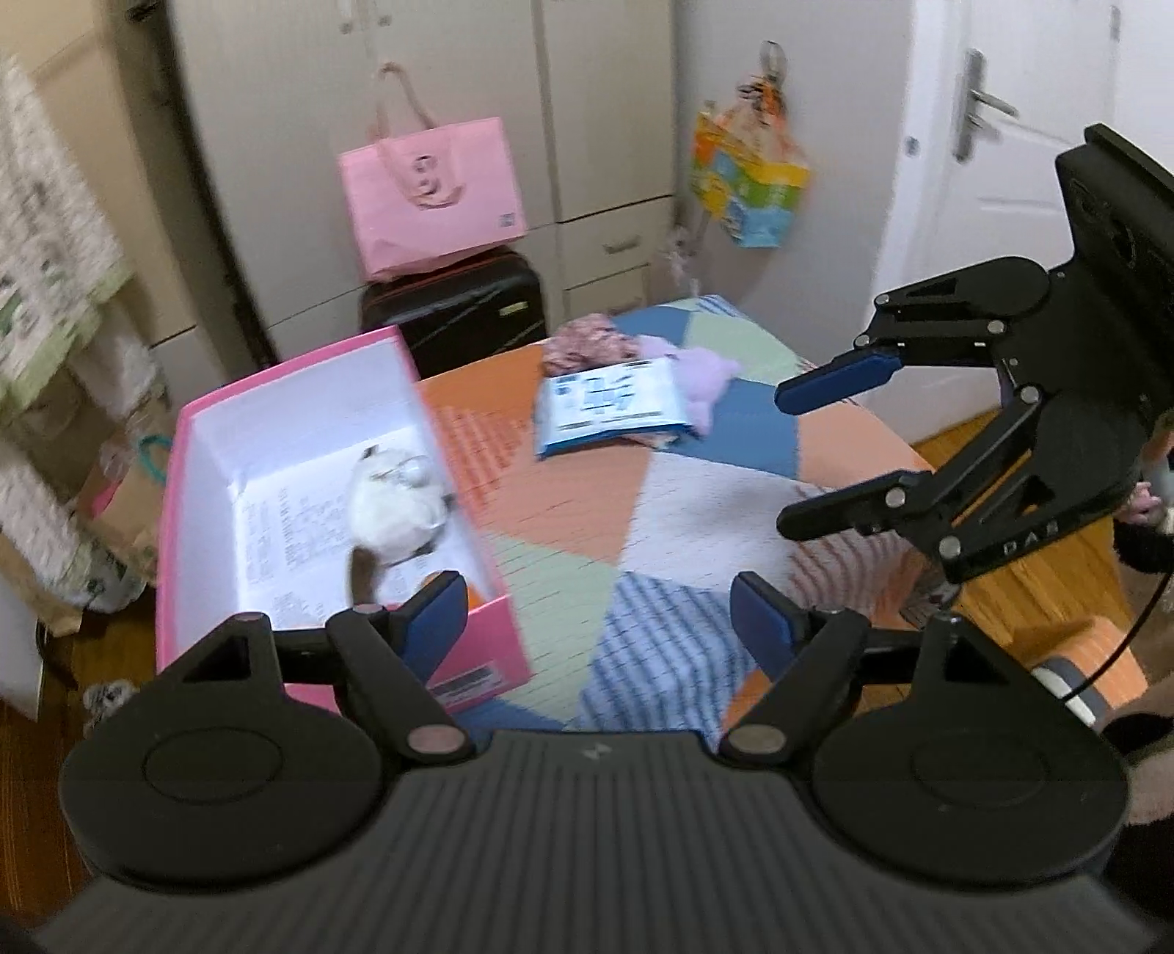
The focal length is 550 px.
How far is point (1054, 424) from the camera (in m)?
0.124
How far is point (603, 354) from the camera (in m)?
0.477
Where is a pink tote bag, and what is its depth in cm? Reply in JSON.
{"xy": [434, 197], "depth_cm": 90.6}
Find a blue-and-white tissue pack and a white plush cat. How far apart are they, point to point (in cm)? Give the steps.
Blue-and-white tissue pack: pixel (609, 402), depth ≈ 45.2 cm
White plush cat: pixel (397, 508), depth ≈ 35.5 cm
Gap in the image plane ≈ 16.6 cm
Depth gap = 45.2 - 35.5 = 9.7 cm
Straight-line distance = sqrt(gap in the image plane^2 + depth gap^2) = sqrt(16.6^2 + 9.7^2) = 19.2 cm
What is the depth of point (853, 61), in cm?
67.3
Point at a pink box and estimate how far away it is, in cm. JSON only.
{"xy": [266, 452], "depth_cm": 43.7}
